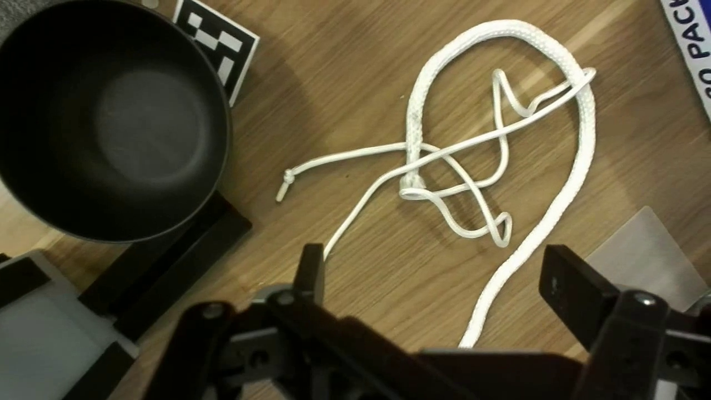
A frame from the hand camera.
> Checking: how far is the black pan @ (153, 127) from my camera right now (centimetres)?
35.2 centimetres from the camera.
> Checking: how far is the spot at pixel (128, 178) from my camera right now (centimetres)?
35.5 centimetres from the camera.
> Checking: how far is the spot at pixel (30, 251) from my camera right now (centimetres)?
35.6 centimetres from the camera.
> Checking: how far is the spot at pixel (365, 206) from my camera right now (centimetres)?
39.9 centimetres from the camera.
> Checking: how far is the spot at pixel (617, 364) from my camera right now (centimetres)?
8.3 centimetres from the camera.
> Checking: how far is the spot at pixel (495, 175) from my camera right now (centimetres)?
40.0 centimetres from the camera.
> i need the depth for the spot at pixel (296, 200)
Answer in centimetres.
It's roughly 39.0 centimetres from the lens.
